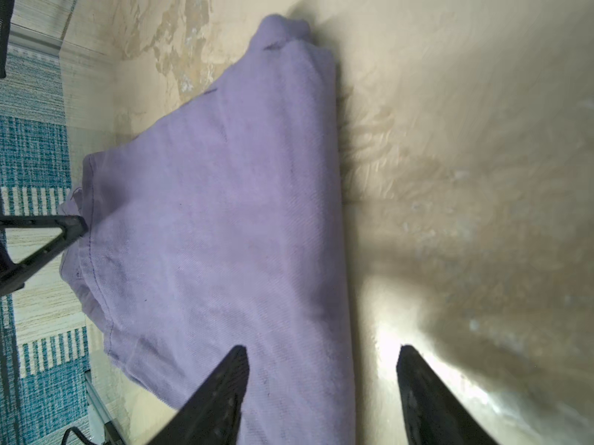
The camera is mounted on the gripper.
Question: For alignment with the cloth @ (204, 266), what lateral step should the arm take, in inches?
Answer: Left 3.2 inches.

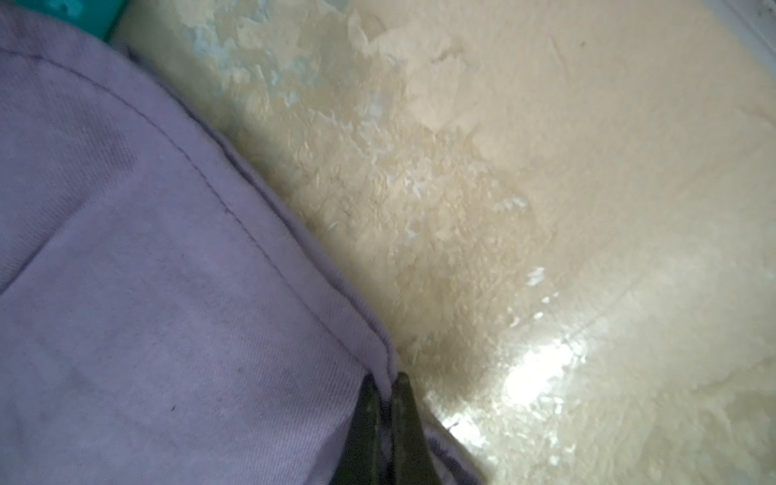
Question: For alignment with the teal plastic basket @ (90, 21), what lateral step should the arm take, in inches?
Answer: Left 4.4 inches.

